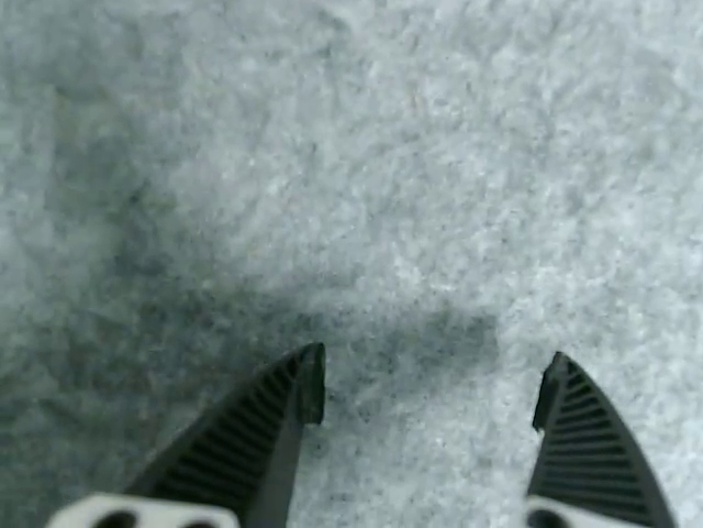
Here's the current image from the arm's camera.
Q1. distance camera pixel column 176, row 189
A1. Approx. 0.140 m

Q2. Checking: how far is pixel column 637, row 197 from my camera right now?
A2. Approx. 0.145 m

Q3. So how far away from us is pixel column 421, row 487 in this picture?
A3. Approx. 0.131 m

Q4. Could you estimate how far pixel column 33, row 334 is from the camera?
A4. Approx. 0.133 m

Q5. What's the as-the-crow-flies distance from pixel column 33, row 334 to pixel column 443, row 365?
A5. Approx. 0.111 m

Q6. Checking: how far is pixel column 421, row 487 from pixel column 637, row 197?
A6. Approx. 0.102 m

Q7. What's the depth of pixel column 523, row 331 in this frame?
A7. Approx. 0.138 m

